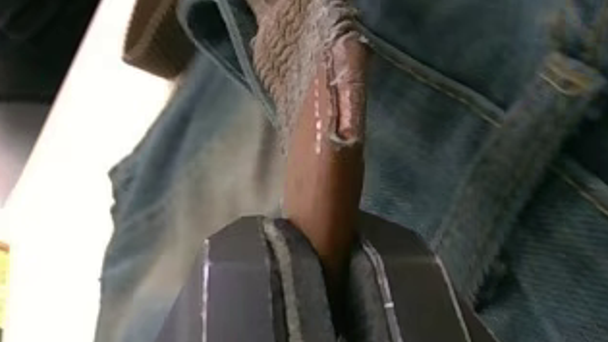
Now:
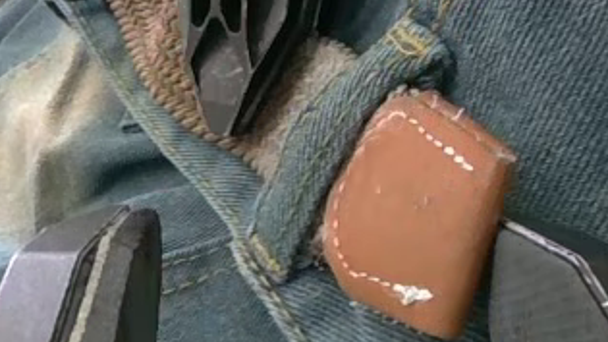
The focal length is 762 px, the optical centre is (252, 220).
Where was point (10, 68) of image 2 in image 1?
[206, 143]
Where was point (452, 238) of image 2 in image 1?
moved
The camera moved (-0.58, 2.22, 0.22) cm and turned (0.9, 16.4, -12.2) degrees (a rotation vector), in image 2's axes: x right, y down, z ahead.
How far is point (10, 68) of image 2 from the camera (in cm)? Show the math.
Match in image 1: (206, 143)
Lens distortion: small
Corrected for the turn = (206, 143) rotated by (-0.9, -16.4, 12.2) degrees = (-3, 118)
Shift in y = 118 - 68 = 50 px
Pixels from centre = 118 - 220 = -102 px
Depth = (focal length * move down - pixels from centre * move ahead) / shift = (762 * 2.22 - (-102) * 0.22) / 50 = (1691.64 - (-22.44)) / 50 = 1714.08 / 50 = 34.3 cm
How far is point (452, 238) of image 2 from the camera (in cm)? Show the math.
Match in image 1: it moved, so can't triangulate
Estimated depth ≈ 9.9 cm
